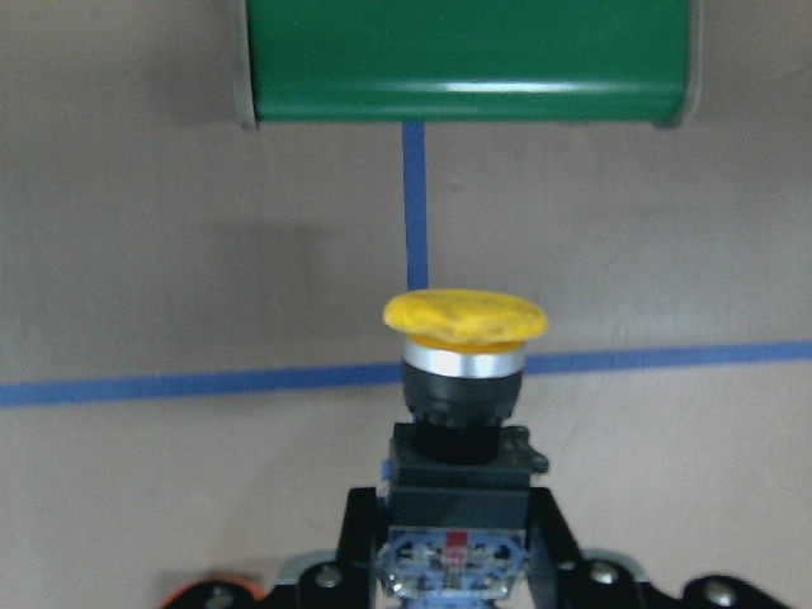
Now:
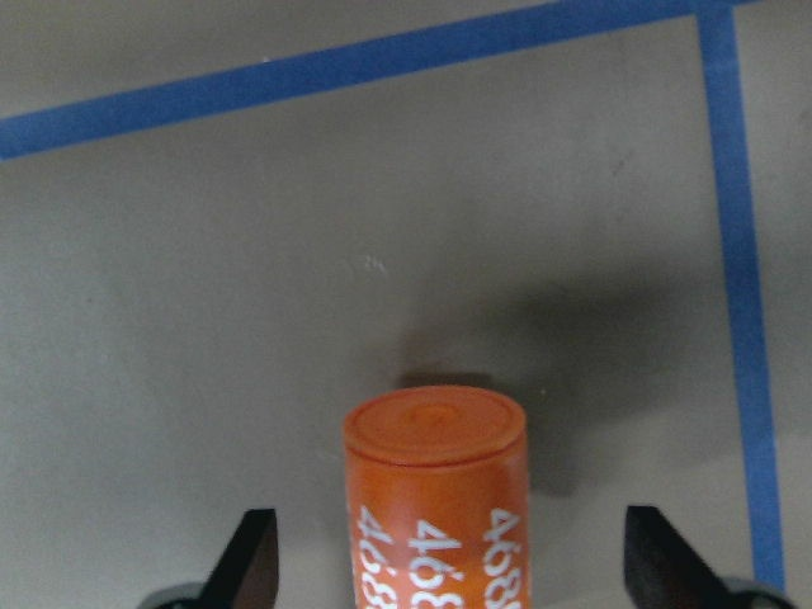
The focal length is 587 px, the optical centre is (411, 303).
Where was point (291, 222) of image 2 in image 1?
[154, 465]
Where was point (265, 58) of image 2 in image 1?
[156, 370]
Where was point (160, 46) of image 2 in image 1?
[92, 355]
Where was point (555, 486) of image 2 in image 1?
out of view
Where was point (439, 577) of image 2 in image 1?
out of view
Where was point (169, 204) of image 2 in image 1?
[78, 445]
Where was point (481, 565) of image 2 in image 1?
out of view
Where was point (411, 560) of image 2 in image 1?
out of view
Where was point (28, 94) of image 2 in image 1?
[2, 370]
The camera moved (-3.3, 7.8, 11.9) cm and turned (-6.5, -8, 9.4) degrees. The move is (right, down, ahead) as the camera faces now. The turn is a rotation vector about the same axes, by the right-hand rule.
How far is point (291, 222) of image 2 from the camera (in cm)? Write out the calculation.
In image 1: (154, 465)
Lens distortion: small
With the camera's turn undone = (154, 465) rotated by (6.5, 8, -9.4) degrees = (274, 420)
Shift in y = 420 - 222 = 198 px
Pixels from centre = 420 - 303 = 117 px
Depth = (focal length * move down - pixels from centre * move ahead) / shift = (587 * 7.8 - 117 * 11.9) / 198 = (4578.6 - 1392.3) / 198 = 3186.3 / 198 = 16.1 cm
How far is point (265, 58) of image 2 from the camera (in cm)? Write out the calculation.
In image 1: (156, 370)
Lens distortion: small
With the camera's turn undone = (156, 370) rotated by (6.5, 8, -9.4) degrees = (258, 334)
Shift in y = 334 - 58 = 276 px
Pixels from centre = 334 - 303 = 31 px
Depth = (focal length * move down - pixels from centre * move ahead) / shift = (587 * 7.8 - 31 * 11.9) / 276 = (4578.6 - 368.9) / 276 = 4209.7 / 276 = 15.3 cm
